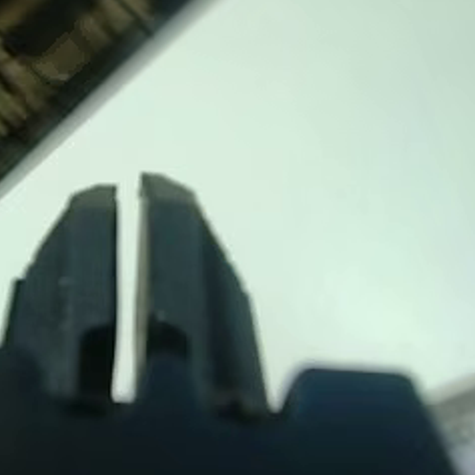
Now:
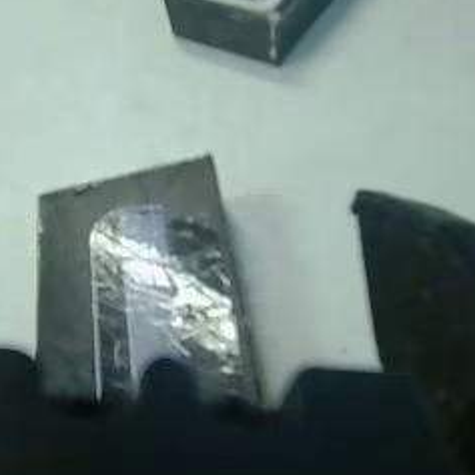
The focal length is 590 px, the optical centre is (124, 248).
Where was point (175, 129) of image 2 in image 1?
out of view
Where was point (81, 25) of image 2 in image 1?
out of view
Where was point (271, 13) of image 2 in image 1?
out of view
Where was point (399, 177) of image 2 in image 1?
out of view
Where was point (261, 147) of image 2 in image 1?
out of view
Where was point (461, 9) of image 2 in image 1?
out of view
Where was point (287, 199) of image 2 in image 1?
out of view
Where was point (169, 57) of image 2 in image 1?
out of view
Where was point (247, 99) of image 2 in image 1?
out of view
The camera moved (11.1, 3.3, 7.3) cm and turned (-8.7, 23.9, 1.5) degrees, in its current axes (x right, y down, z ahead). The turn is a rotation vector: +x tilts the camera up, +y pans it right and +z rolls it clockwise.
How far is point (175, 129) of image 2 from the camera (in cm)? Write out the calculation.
In image 1: out of view, so can't triangulate
Depth by eye ≈ 21.5 cm
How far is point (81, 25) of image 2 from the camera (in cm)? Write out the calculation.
In image 1: out of view, so can't triangulate
Depth by eye ≈ 26.7 cm
